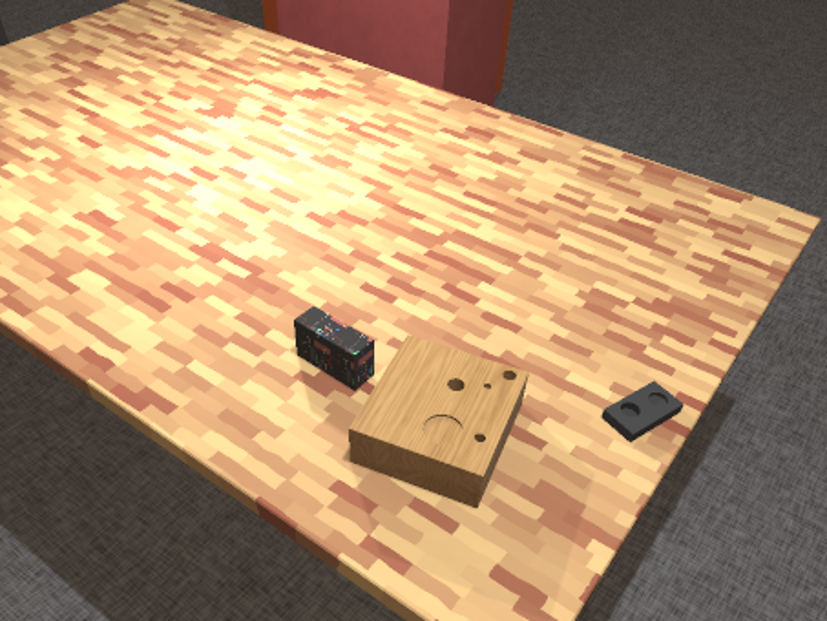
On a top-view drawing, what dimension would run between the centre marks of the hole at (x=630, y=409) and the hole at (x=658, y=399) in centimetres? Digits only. 4.1
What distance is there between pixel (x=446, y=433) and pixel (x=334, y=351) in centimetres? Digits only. 18.0
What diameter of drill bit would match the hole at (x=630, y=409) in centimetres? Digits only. 2.3
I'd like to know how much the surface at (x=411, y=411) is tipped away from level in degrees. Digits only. 0
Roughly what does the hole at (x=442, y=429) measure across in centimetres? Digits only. 4.3
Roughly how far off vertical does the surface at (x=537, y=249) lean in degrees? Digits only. 90
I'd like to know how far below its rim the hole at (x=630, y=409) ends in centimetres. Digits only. 1.1
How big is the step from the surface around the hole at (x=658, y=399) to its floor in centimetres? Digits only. 0.6
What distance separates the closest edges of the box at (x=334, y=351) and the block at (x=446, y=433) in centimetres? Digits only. 3.1
